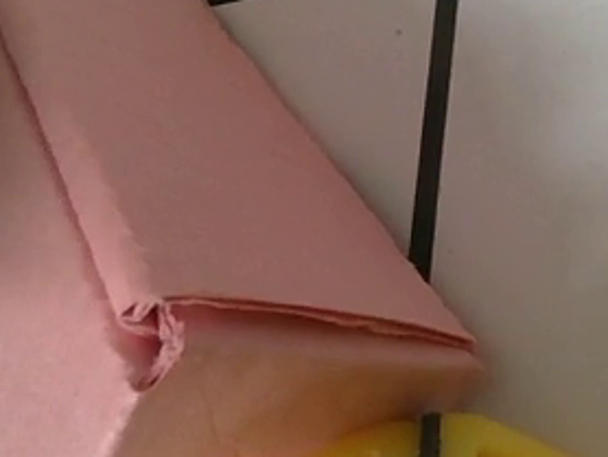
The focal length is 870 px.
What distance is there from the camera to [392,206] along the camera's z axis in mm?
114

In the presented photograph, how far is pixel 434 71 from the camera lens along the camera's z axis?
111mm

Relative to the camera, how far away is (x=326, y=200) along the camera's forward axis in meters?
0.110

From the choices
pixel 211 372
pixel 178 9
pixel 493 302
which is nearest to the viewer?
pixel 211 372

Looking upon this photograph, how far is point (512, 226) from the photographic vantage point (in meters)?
0.100

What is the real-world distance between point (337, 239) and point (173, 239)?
0.082ft

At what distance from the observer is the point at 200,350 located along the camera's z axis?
0.076 metres

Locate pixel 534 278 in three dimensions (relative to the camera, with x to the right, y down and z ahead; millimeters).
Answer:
(26, 6, 97)

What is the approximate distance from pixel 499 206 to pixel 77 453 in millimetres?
53

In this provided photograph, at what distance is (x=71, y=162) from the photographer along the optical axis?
8.9 cm

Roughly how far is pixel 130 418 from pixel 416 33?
6.4cm

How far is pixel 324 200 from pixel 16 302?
0.038m

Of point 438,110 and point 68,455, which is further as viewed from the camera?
point 438,110

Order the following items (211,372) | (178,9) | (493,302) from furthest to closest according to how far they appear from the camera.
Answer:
(178,9) → (493,302) → (211,372)

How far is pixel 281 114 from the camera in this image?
127 millimetres

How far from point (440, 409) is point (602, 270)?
0.082 ft

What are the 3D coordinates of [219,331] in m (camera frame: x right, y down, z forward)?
(-0.007, 0.009, 0.078)

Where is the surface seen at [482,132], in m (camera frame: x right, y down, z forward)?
(0.022, -0.012, 0.104)

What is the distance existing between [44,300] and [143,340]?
0.048 ft

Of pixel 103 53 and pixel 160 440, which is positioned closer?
pixel 160 440

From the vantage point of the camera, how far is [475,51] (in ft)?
0.350

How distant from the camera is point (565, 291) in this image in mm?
94

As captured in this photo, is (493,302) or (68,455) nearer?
(68,455)
